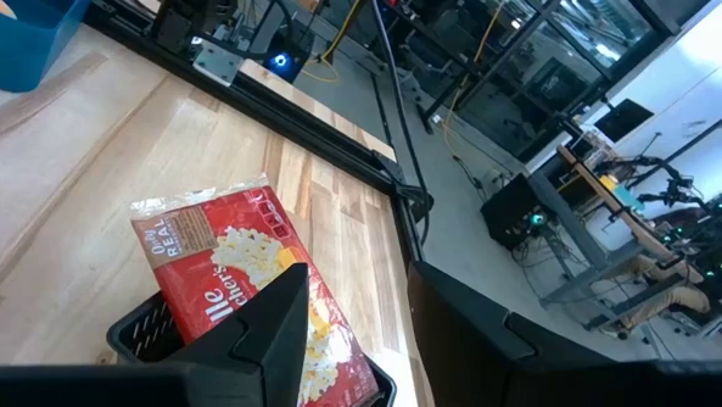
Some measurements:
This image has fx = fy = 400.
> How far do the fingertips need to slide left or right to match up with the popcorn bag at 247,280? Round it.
left: 0.06 m
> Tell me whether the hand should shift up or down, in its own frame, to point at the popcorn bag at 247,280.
down
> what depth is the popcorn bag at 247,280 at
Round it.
about 0.24 m
